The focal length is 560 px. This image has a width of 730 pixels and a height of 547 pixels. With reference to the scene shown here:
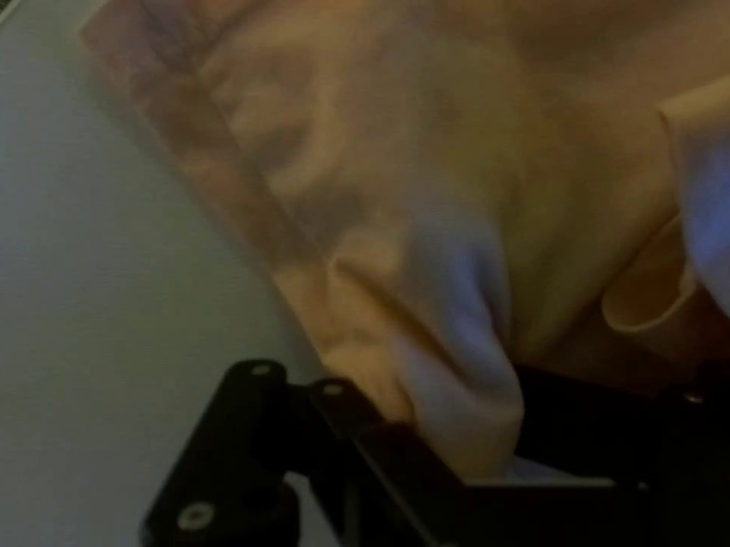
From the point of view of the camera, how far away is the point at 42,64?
136mm

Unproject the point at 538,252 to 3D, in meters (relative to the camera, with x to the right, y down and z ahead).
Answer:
(0.042, -0.005, 0.136)

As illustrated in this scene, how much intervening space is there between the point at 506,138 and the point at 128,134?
0.307 feet

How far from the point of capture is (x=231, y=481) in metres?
0.09

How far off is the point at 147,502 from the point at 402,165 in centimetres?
12.5

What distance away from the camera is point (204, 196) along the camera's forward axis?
14.3 centimetres

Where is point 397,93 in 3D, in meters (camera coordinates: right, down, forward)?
(0.007, -0.041, 0.128)

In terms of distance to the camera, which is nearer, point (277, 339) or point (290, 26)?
point (290, 26)

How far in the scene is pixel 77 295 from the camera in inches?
5.93

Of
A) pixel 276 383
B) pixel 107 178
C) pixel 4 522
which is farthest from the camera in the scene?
pixel 4 522

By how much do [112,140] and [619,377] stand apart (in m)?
0.14

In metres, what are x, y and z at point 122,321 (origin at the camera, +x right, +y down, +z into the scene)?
(-0.066, 0.013, 0.153)

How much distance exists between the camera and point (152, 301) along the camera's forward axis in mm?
151

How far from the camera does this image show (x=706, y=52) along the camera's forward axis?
0.423 feet

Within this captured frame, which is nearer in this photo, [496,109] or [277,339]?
[496,109]

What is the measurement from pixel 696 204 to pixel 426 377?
0.207ft

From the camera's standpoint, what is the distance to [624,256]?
13.4cm

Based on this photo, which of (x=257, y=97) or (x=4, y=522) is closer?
(x=257, y=97)

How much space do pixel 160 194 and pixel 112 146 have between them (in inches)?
0.64

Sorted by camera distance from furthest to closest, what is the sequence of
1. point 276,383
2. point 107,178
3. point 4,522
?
point 4,522
point 107,178
point 276,383

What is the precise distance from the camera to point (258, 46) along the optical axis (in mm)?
133

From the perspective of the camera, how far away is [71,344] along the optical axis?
15.4 centimetres
